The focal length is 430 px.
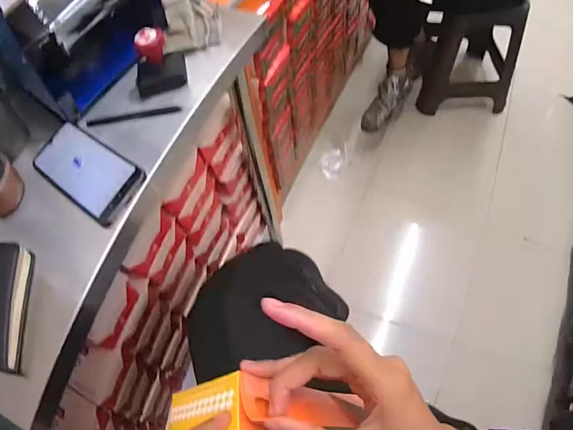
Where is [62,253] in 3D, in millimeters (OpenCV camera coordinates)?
(-254, 44, 434)

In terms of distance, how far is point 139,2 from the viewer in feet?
1.68

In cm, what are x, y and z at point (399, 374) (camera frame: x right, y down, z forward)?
(6.0, 9.0, 22.3)

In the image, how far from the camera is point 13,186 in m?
0.45

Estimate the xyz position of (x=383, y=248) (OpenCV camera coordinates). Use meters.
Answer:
(0.293, 0.102, 1.269)

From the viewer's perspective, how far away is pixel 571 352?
0.93 meters

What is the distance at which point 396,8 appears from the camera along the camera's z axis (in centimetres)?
108.4

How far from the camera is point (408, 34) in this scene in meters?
1.15

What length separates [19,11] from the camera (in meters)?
0.38

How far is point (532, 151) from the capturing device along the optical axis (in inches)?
55.46

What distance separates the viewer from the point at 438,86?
4.569 feet

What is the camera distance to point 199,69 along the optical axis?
531mm
